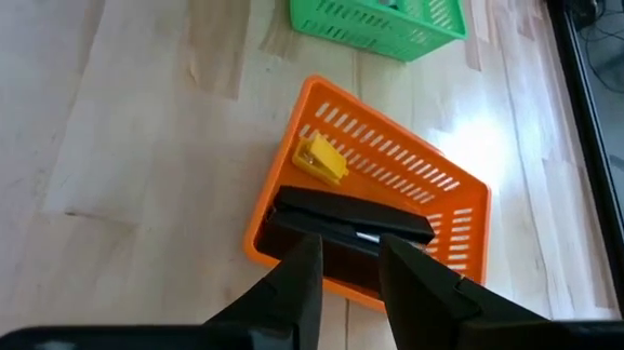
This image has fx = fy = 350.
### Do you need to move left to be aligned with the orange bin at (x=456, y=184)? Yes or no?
no

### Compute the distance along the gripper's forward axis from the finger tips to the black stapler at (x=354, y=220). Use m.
0.097 meters

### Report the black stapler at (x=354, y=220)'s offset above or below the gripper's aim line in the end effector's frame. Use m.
down 0.035 meters

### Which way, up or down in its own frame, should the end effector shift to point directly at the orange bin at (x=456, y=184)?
down

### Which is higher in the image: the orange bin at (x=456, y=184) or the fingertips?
the orange bin at (x=456, y=184)

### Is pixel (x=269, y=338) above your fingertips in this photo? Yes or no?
no

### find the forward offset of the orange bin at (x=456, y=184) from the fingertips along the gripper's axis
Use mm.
143 millimeters

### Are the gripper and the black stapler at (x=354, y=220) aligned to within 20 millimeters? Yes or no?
no

